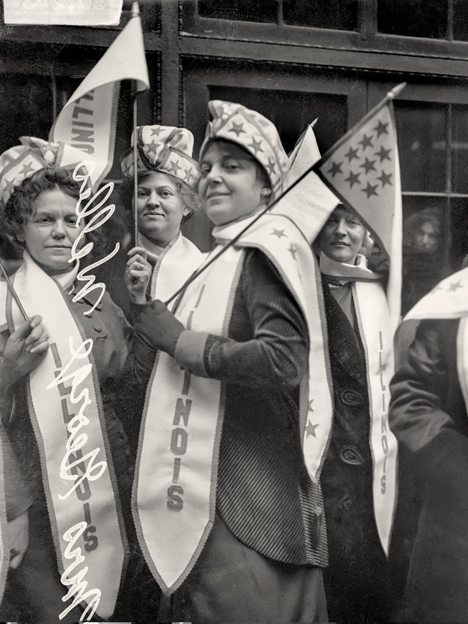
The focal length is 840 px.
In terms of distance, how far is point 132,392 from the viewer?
124 inches

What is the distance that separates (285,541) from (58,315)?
1191mm

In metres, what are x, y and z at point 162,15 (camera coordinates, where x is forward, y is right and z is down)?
(3.25, -0.28, -1.15)

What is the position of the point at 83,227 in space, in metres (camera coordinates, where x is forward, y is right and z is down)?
(3.15, -0.57, -0.32)

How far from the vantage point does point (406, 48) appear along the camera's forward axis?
3.41 metres

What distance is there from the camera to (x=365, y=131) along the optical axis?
317 centimetres

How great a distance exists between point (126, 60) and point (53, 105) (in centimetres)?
33

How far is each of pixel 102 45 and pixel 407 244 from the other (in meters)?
1.42

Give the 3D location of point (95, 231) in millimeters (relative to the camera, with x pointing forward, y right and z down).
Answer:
(3164, -523, -303)

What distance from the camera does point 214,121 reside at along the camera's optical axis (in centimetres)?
319

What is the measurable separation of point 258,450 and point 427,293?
937 millimetres

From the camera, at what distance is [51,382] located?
311cm

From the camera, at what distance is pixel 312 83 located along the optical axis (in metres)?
3.33

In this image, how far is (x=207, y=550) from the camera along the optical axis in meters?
3.10

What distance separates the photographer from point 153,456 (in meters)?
3.11

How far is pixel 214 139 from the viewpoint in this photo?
317 cm

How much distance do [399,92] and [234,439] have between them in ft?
5.00

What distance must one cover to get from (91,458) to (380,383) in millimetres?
1143
